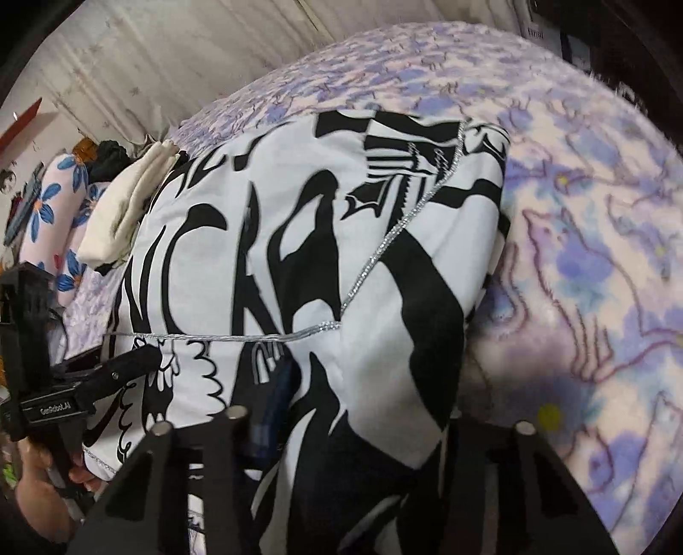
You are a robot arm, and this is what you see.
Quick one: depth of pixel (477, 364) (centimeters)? Estimated at 10.2 cm.
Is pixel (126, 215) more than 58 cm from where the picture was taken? nope
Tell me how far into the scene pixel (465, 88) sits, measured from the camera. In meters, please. It's roughly 0.213 m from the lens.
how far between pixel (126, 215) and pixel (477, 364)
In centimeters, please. About 55.5 cm apart.
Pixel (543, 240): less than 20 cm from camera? yep
